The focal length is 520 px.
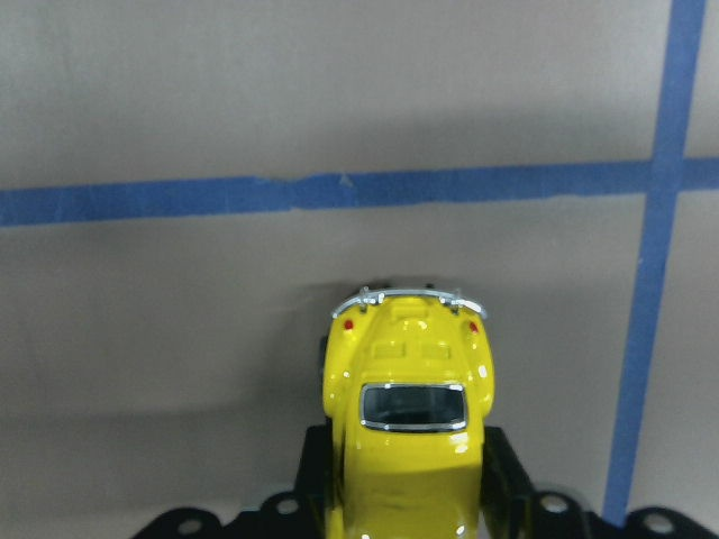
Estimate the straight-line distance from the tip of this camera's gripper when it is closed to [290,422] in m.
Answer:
0.040

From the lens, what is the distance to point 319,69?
0.141 metres

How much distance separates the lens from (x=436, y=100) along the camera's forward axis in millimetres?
146

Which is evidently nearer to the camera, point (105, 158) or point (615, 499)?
point (105, 158)

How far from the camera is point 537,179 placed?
0.514 feet

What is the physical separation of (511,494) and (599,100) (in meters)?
0.111

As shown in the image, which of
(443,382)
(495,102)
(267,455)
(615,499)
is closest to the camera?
(443,382)

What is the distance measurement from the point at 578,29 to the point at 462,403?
0.107 meters

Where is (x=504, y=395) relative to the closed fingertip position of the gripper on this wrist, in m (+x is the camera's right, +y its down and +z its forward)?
(0.037, -0.014, 0.020)

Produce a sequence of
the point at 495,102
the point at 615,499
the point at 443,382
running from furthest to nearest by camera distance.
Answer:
the point at 615,499, the point at 495,102, the point at 443,382

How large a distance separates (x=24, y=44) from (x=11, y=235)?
5.2 cm

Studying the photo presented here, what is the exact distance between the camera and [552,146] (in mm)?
154

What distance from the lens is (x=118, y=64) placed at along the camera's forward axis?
0.136 metres

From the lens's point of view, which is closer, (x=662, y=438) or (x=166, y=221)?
(x=166, y=221)

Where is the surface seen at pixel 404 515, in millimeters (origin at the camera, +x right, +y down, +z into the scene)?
(10, 57, 122)

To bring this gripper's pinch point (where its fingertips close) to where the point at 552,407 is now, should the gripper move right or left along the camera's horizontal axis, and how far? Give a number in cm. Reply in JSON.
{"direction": "right", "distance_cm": 5.4}

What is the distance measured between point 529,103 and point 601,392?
104 mm

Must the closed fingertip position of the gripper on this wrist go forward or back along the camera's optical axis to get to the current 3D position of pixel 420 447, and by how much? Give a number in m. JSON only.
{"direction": "back", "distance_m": 0.037}

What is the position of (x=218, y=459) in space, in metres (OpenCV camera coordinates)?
(-0.049, 0.064, 0.177)

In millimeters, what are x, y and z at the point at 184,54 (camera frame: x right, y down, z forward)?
(-47, -57, 137)

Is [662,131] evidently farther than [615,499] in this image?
No

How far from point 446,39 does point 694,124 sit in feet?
0.264

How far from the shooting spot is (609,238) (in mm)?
165

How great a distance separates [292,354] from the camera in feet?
0.549

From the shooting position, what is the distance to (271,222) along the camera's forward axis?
0.153 metres

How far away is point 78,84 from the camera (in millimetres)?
136
